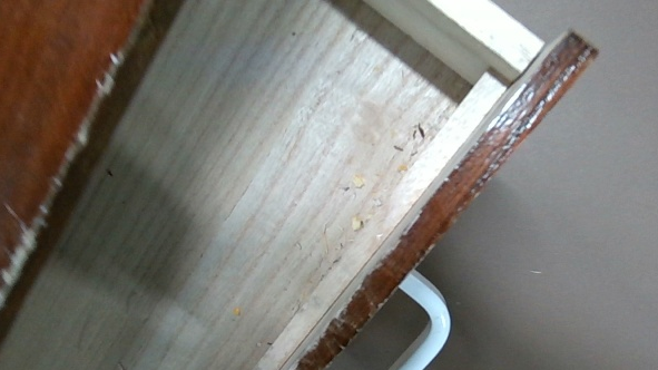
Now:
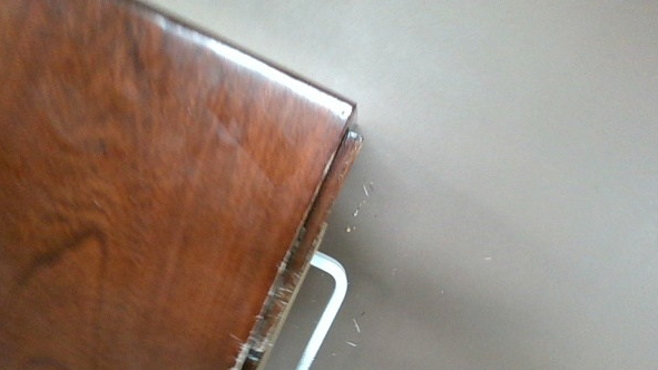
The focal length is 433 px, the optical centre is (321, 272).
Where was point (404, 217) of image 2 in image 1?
hidden
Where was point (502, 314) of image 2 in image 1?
[536, 359]
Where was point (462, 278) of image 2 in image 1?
[490, 290]
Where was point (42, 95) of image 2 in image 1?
out of view
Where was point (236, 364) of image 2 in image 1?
[13, 267]
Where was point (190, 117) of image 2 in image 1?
out of view
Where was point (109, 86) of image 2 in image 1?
out of view
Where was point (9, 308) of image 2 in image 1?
out of view
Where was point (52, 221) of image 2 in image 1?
out of view
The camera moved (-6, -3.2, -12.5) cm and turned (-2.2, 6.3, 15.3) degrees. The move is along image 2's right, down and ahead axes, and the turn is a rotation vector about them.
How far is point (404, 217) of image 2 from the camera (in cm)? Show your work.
Same point in image 1: hidden, so can't triangulate
Depth by eye ≈ 42.7 cm
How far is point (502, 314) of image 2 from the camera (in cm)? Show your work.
Same point in image 1: (536, 359)
Lens distortion: small
With the camera's turn undone = (536, 359) rotated by (2.2, -6.3, -15.3) degrees = (491, 288)
Disparity in y = 288 - 314 = -26 px
Pixels from centre = 288 - 272 = 16 px
Depth = (focal length · move down - pixels from centre · move ahead) / disparity = (433 · (-3.2) - 16 · (-12.5)) / (-26) = (-1385.6 - (-200)) / (-26) = -1185.6 / (-26) = 45.6 cm
